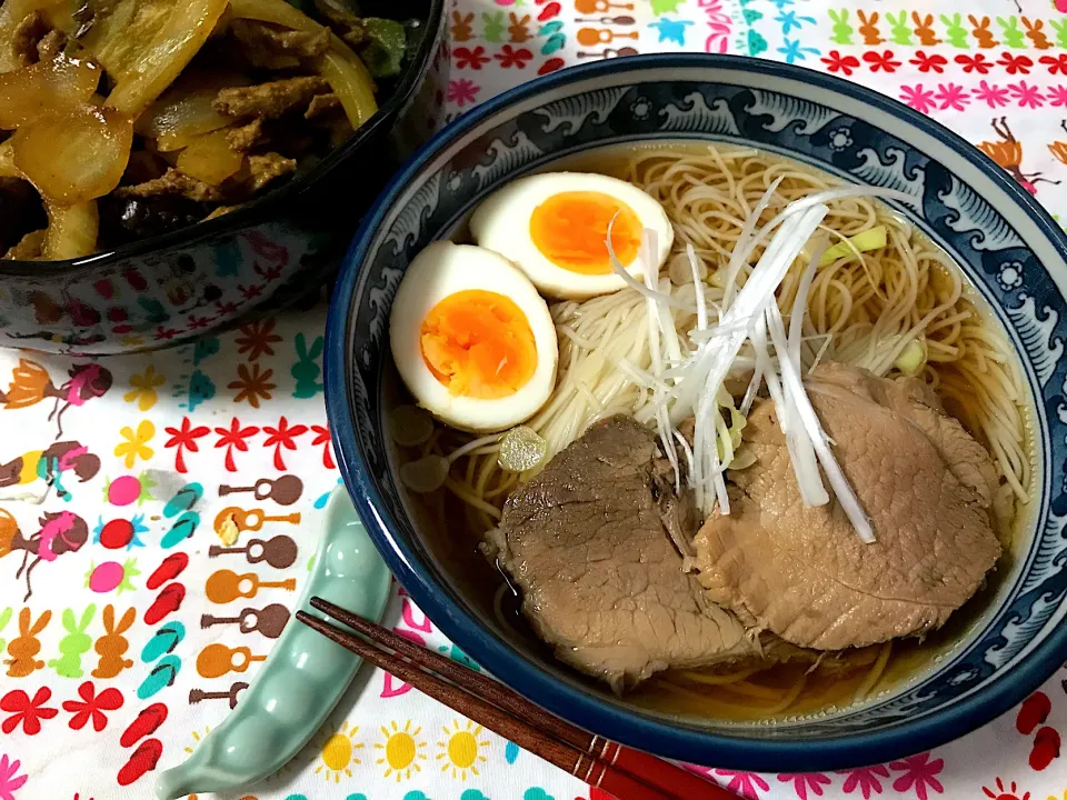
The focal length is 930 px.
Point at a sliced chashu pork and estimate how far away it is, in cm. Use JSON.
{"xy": [821, 542], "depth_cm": 22.8}
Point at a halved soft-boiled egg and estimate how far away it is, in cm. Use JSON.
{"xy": [572, 230], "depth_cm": 26.9}
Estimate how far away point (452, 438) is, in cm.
25.9
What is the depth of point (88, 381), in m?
0.26
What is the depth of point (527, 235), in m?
0.27
